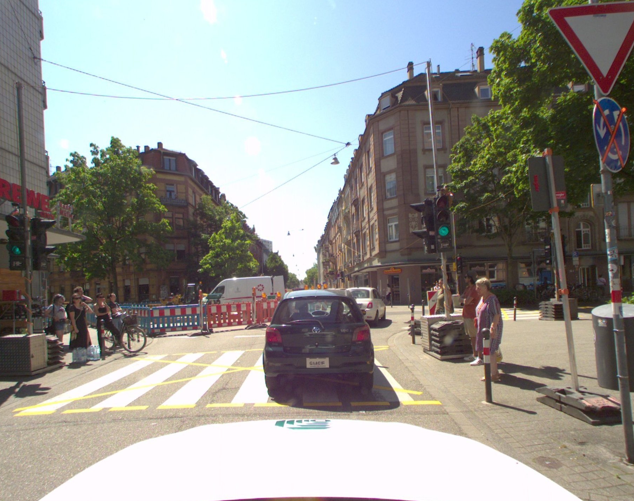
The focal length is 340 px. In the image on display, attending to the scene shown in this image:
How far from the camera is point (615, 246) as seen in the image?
1115 inches

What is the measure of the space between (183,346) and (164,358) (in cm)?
184

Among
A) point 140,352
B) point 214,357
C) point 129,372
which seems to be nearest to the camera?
point 129,372

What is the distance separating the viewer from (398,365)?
6.38 m

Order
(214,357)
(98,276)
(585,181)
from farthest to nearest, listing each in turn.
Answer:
(98,276) > (214,357) > (585,181)

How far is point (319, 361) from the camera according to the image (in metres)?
4.56

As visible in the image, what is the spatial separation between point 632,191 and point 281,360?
1583 cm

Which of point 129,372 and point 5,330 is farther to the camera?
point 5,330

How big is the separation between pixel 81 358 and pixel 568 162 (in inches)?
382

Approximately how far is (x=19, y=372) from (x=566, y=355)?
10.7 meters

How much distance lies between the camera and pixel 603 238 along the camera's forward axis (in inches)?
1118

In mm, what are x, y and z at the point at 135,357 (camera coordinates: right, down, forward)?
(-4653, 2678, 8189)

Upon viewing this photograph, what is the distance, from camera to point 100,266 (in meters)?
33.0

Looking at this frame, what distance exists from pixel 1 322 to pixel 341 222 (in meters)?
49.8

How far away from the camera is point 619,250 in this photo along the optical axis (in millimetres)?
28263

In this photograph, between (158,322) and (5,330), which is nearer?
(5,330)

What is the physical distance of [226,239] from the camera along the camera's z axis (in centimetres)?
3408

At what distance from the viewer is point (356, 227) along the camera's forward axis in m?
41.5

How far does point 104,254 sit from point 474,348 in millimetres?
40679

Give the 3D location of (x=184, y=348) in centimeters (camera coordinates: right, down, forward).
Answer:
(-377, 273, 921)

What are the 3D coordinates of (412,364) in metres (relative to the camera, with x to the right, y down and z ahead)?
(1.80, 2.17, 6.43)

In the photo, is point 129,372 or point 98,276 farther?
point 98,276

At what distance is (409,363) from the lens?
21.7 feet
